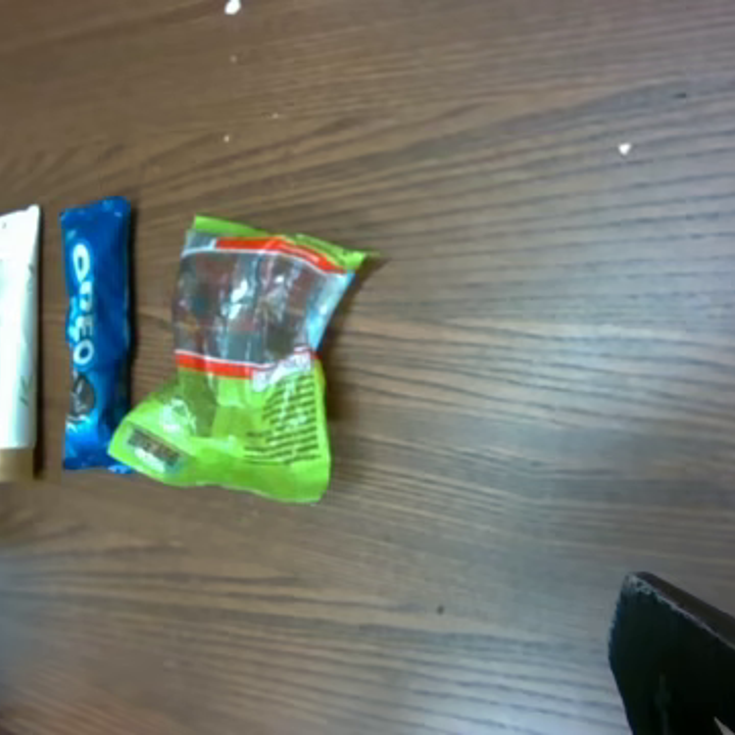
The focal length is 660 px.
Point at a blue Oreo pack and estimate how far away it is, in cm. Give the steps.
Position in the image: (96, 223)
Edge pixels: (94, 203), (98, 466)
Size in pixels = √((98 − 94)² + (466 − 203)²) = 263 px
Real size ≈ 18.5 cm
Depth = focal length × real size / size in pixels = 660 × 18.5 / 263 = 46.4 cm
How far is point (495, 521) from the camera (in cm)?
35.7
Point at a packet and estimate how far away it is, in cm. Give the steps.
Position in the image: (227, 427)
Edge pixels: (216, 482), (263, 233)
Size in pixels = √((263 − 216)² + (482 − 233)²) = 253 px
Real size ≈ 14.9 cm
Depth = focal length × real size / size in pixels = 660 × 14.9 / 253 = 38.9 cm
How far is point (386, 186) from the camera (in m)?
0.390
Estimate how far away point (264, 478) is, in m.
0.376
